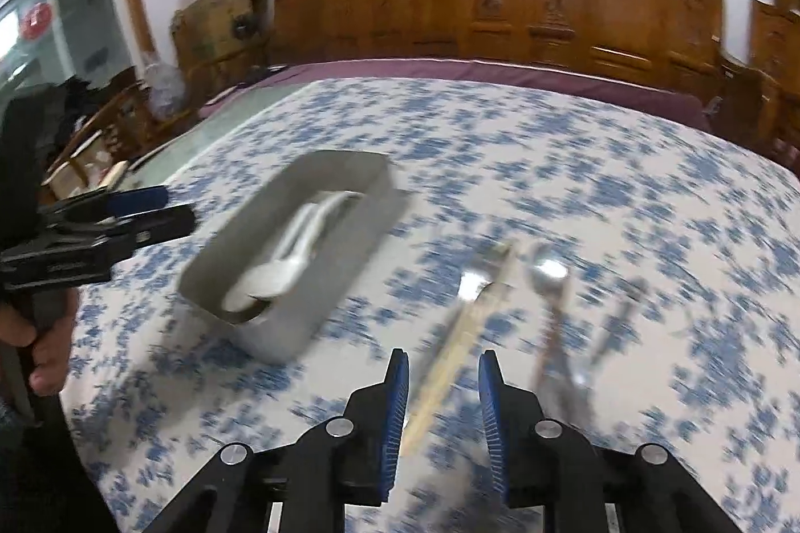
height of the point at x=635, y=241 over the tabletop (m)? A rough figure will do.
0.00m.
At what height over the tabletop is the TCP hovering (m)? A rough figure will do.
0.09m.
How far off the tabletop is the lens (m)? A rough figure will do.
0.21m.
